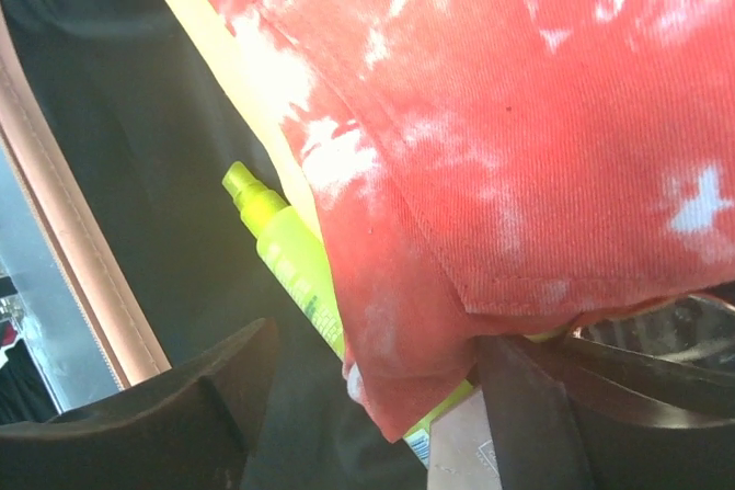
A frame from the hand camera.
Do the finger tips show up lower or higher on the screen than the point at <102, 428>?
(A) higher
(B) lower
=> (A) higher
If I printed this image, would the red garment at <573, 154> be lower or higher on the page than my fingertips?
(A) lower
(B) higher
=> (B) higher
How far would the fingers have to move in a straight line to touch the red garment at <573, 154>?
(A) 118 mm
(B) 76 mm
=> (B) 76 mm
